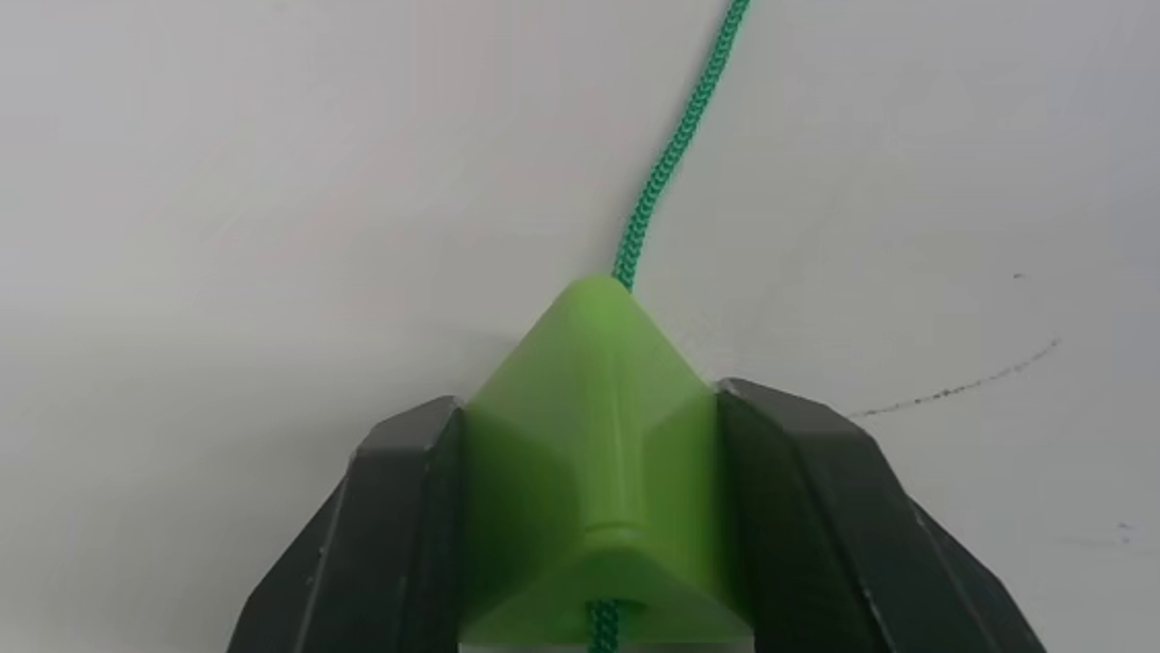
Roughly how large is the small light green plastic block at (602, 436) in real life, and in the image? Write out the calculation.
True span ≈ 3.5 cm
Endpoints: (601, 278), (605, 598)
Span in the image = √((605 - 601)² + (598 - 278)²) = 320 px
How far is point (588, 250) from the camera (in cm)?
11.5
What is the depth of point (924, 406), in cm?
11.1
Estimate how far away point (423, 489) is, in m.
0.072
